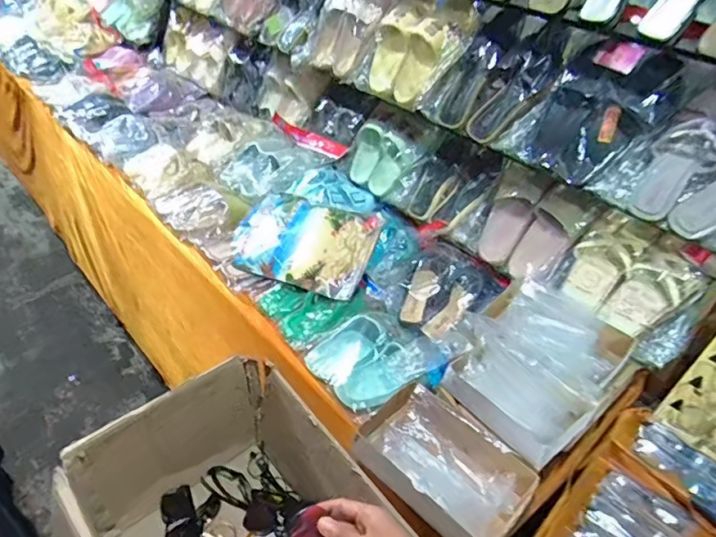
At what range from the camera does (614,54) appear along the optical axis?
85.1 centimetres

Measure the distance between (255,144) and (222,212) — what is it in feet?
0.791

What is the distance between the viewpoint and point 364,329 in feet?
3.173

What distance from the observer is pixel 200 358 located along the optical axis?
1224 mm

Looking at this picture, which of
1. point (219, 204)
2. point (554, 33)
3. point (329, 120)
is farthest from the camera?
point (329, 120)

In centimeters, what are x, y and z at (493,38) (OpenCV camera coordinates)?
(25.6, -44.3, 97.3)

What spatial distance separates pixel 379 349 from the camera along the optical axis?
0.931 metres

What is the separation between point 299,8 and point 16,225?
5.367 feet

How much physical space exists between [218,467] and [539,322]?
0.673m

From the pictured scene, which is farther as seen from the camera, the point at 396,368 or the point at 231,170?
the point at 231,170

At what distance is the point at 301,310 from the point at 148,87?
109.7cm

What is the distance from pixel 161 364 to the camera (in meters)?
1.494

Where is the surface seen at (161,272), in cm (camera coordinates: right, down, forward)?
(-51.6, 1.0, 124.5)

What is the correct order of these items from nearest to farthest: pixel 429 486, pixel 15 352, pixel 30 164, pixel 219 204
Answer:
pixel 429 486 → pixel 219 204 → pixel 15 352 → pixel 30 164

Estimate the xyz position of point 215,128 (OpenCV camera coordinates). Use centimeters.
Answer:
(-42.4, -41.3, 142.1)

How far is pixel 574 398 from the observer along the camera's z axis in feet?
2.626

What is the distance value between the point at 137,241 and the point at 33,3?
1564mm

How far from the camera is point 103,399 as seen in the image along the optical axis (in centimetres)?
152.3

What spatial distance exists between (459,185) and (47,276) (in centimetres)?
164.6

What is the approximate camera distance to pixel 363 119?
1289mm

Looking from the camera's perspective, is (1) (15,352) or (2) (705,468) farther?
(1) (15,352)

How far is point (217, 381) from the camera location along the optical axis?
0.870 metres
